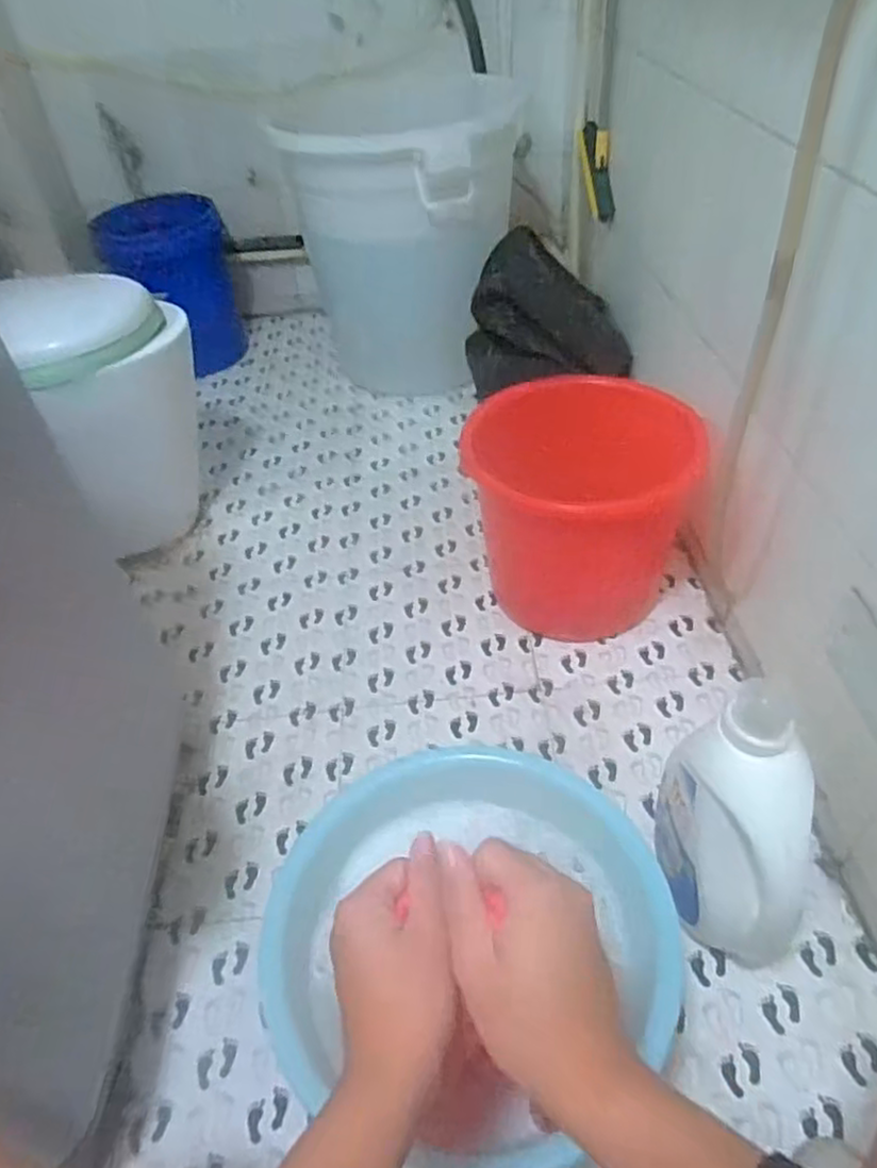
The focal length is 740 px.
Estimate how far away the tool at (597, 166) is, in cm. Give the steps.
Edge pixels: (593, 121), (601, 223)
Real span across the line of sight ≈ 22.2 cm
Span in the image = √((601 - 593)² + (223 - 121)²) = 102 px
Depth = focal length × real span / span in the image = 740 × 22.2 / 102 = 161.1 cm
